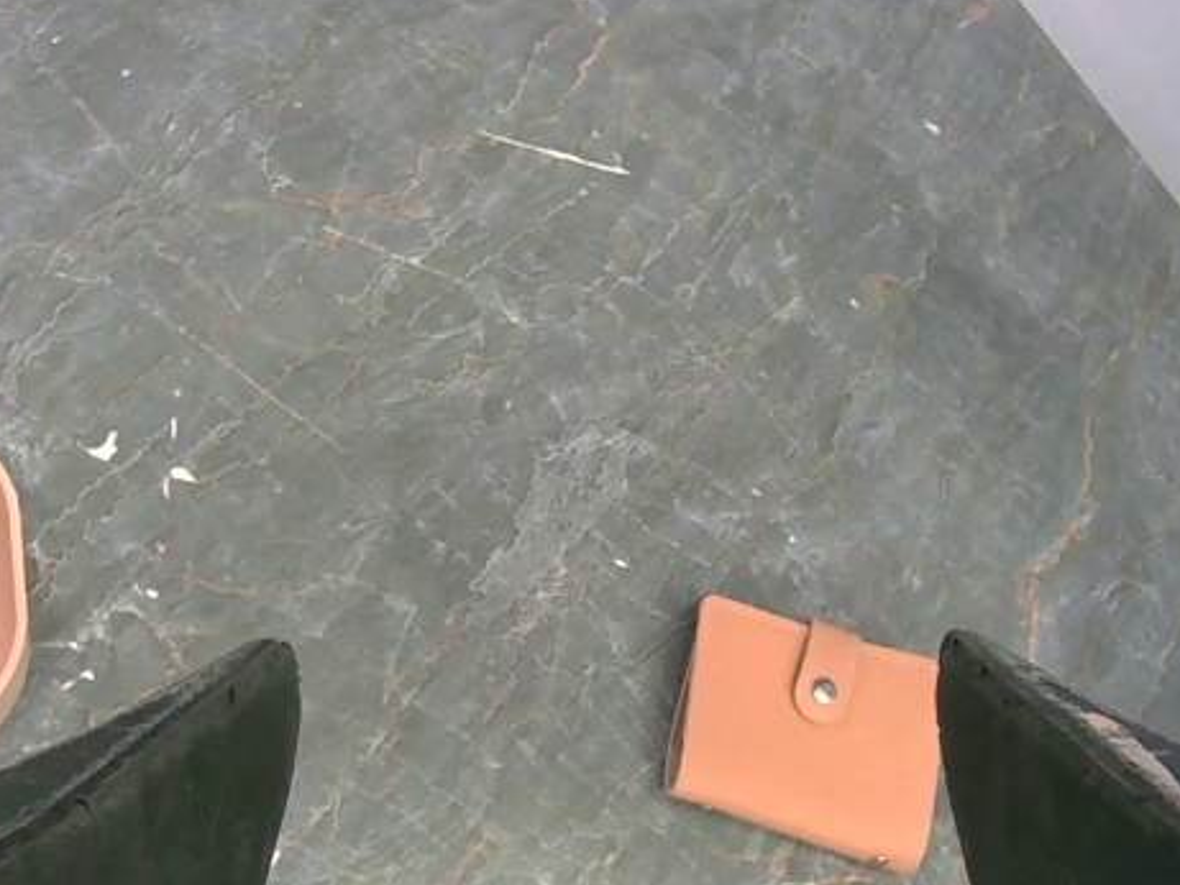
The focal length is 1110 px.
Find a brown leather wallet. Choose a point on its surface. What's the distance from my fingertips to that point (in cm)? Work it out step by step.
Where the fingertips would meet: pixel (612, 661), depth ≈ 14.9 cm
Brown leather wallet: pixel (810, 735), depth ≈ 40.6 cm
Ahead = object depth - fingertip depth = 40.6 - 14.9 = 25.7 cm
Right of the fingertips ≈ 6.9 cm
Down from the fingertips ≈ 5.9 cm
Total distance = sqrt(ahead^2 + right^2 + down^2) = sqrt(25.7^2 + 6.9^2 + 5.9^2) = 27.3 cm
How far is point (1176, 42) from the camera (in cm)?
65.3
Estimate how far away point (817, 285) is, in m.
0.517
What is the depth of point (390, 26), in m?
0.471
